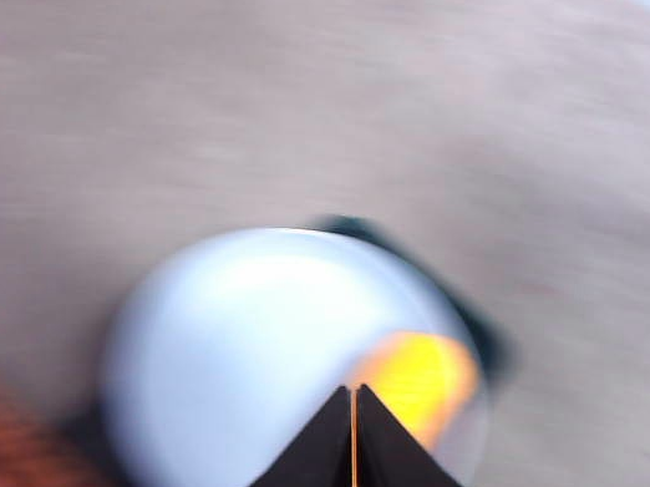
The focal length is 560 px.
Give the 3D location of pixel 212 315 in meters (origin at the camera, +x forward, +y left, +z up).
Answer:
(0.376, 0.074, -0.048)

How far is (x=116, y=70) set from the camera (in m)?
0.50

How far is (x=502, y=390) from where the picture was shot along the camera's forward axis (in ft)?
1.24

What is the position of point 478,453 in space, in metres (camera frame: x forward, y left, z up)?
(0.349, -0.097, -0.133)

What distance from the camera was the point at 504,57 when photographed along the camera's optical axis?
596mm

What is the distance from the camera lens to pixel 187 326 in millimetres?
370

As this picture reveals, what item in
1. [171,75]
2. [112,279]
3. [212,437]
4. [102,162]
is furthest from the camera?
[171,75]

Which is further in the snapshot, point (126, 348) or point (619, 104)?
point (619, 104)

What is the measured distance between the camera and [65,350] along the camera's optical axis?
13.85 inches

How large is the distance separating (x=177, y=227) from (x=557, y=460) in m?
0.30

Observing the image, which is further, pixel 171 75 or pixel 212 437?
pixel 171 75

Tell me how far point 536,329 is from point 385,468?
1.178ft

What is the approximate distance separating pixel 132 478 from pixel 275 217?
0.21 m

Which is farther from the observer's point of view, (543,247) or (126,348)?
(543,247)

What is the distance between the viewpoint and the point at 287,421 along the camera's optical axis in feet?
1.13

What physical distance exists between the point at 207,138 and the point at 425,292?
0.707 feet

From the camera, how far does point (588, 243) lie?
1.526ft

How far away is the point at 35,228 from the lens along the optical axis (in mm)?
400

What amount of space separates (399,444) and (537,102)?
54.0cm

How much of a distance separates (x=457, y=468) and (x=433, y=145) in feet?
0.92

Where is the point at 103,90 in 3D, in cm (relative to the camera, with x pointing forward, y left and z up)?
(48.3, 18.1, 12.6)

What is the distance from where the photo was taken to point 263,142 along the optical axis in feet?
1.56

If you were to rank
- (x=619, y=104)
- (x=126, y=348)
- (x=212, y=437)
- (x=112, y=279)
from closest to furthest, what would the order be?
(x=212, y=437), (x=126, y=348), (x=112, y=279), (x=619, y=104)
